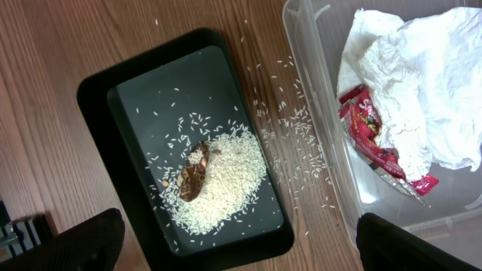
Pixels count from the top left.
Tell me how to nudge the arm so it's aiming right at the black tray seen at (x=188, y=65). Left: 6.6 cm and up: 1.9 cm
Forward distance along the gripper's axis, fingertips to the black tray? 23.7 cm
